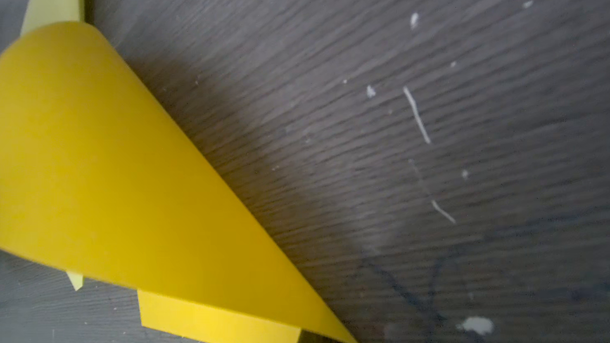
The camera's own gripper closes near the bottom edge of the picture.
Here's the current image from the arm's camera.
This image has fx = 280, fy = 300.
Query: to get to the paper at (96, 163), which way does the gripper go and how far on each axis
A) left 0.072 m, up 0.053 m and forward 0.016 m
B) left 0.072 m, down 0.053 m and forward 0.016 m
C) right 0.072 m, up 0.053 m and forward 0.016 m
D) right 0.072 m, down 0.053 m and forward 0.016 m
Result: A)
